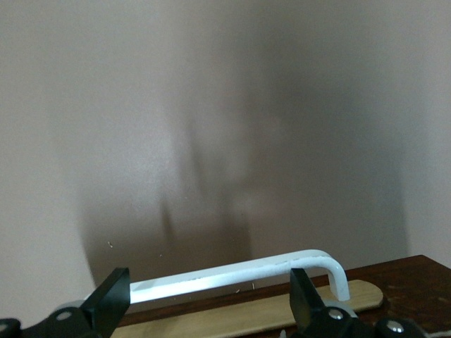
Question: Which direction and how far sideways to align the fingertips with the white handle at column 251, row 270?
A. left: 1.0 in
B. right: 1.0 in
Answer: B

